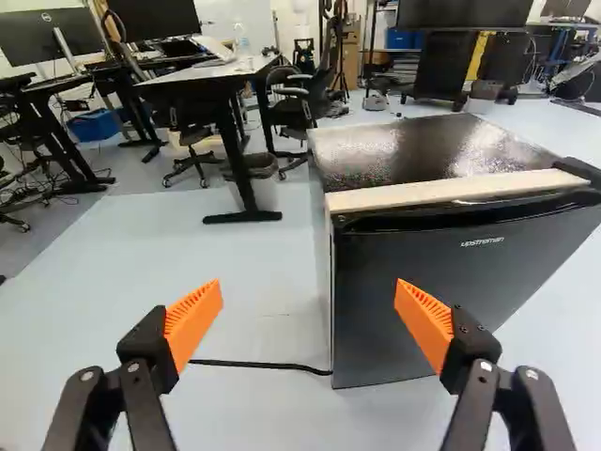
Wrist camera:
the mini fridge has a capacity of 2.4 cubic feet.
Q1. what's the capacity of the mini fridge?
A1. 2.4 cubic feet

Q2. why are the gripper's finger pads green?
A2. they're actually orange, not green.

Q3. does the spot @ (441,292) sit further than 0.2 meters away from the lens
Yes or no?
A3. yes

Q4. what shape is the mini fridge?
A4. it's boxy, with a flat rectangular top.

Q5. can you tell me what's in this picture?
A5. a gripper with two orange fingers is in front of a small black fridge on a pale floor, with desks, monitors and office chairs behind it.

Q6. What's the length of the vector from the spot @ (441,292) to pixel (81,22) in m? A rough figure will do.
A6. 2.59 meters

